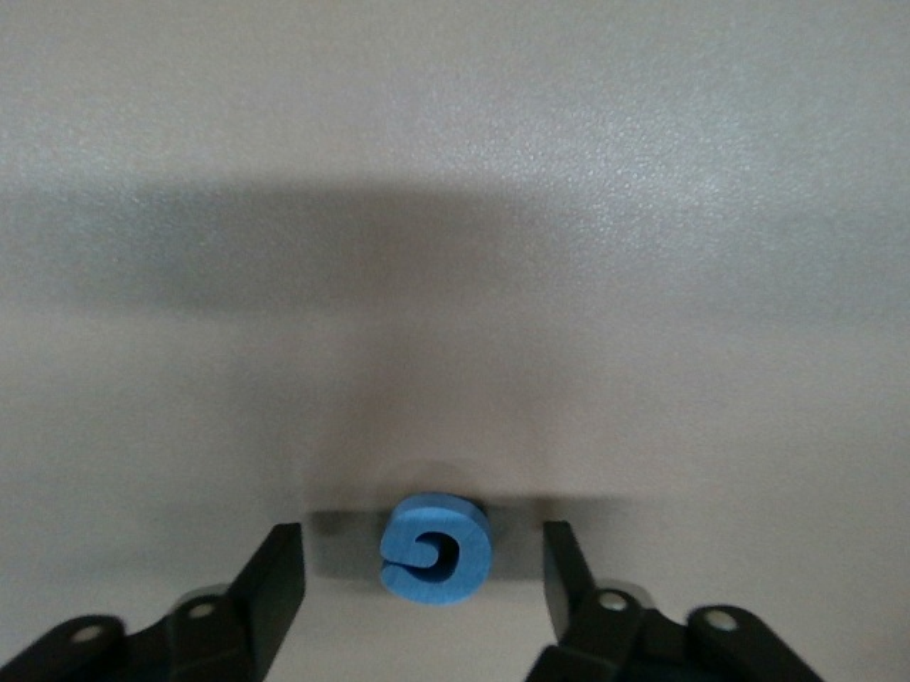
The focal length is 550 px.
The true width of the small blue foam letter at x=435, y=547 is 2.9 centimetres.
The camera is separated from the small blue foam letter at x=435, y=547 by 14.5 centimetres.
